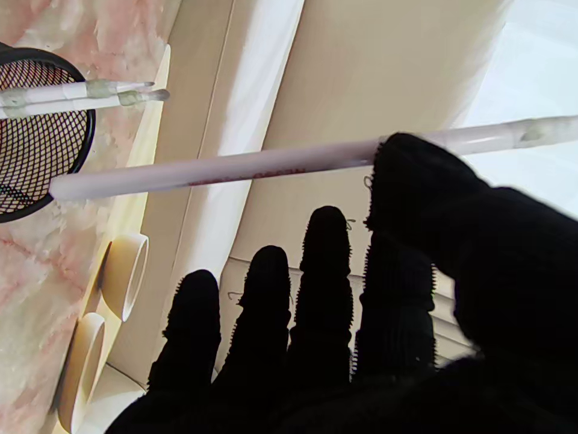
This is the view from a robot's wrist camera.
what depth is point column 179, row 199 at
17.4 inches.
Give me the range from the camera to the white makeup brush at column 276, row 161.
4.4 inches.
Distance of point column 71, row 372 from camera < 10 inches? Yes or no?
No.
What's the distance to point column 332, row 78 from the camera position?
15.2 inches.
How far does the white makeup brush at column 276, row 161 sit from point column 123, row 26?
13.0 inches.
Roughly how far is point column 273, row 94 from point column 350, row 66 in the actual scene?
3.9 inches.
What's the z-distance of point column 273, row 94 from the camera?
16.0 inches.
